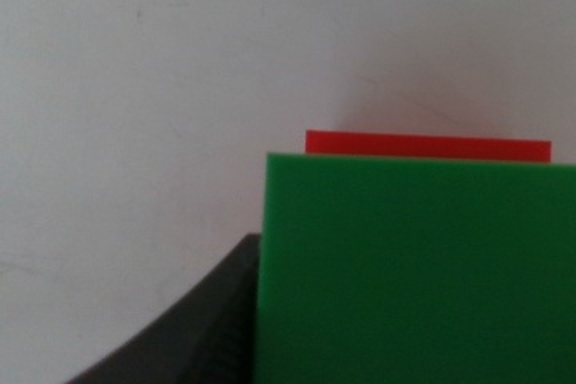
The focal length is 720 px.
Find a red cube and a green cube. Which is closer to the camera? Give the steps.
Red cube: pixel (429, 146), depth: about 19.3 cm
Green cube: pixel (452, 264), depth: about 10.4 cm
Compare the depths: 10.4 < 19.3
Closer to the camera: green cube
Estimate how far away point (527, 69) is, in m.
0.20
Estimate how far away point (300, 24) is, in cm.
19.9
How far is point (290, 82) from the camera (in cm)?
19.8
